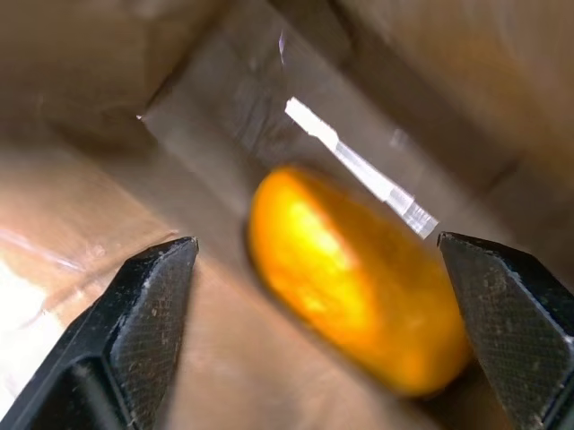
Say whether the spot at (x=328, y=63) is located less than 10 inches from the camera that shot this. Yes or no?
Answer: yes
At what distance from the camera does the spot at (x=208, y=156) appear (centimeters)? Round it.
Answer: Roughly 16 centimeters from the viewpoint.
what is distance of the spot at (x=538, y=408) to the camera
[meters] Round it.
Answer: 0.06 meters, roughly.
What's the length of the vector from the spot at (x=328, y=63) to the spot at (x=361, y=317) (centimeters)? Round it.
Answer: I'd say 12 centimeters.
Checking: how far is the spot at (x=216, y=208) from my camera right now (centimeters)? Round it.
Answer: 14 centimeters from the camera.
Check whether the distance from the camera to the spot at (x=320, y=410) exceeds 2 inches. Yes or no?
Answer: yes
